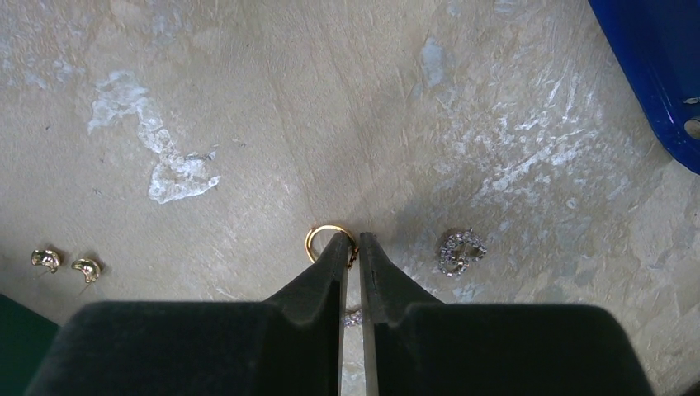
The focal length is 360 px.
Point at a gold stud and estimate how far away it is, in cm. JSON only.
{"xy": [44, 257], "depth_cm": 16.8}
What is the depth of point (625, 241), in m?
0.142
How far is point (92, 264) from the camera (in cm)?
16.7
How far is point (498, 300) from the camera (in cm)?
15.6
